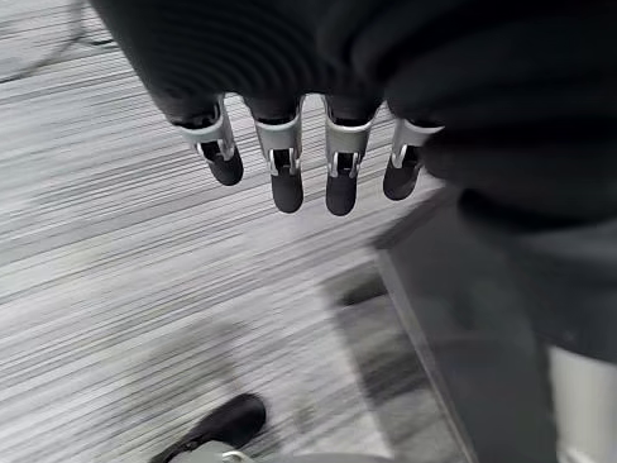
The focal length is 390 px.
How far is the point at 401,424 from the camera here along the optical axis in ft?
2.008

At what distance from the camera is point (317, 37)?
0.206 ft

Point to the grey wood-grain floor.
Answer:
(62, 253)

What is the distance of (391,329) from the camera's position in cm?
65.1

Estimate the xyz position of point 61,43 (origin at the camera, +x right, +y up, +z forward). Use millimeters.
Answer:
(-391, 296, 657)

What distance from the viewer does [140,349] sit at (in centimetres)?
56.0

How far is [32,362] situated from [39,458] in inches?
4.72

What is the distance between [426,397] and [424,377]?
3.2 centimetres

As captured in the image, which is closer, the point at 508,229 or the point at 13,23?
the point at 508,229

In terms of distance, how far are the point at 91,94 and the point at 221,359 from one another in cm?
46.2

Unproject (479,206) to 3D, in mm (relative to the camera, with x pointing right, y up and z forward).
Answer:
(30, 4, 68)

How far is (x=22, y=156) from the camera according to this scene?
1.957 ft

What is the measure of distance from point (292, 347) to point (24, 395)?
0.354 meters

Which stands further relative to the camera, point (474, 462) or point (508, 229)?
point (474, 462)

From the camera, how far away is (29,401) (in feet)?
1.674

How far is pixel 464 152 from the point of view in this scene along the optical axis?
0.209 feet

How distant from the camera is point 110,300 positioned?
0.571 meters

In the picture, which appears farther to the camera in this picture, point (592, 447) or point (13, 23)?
point (13, 23)
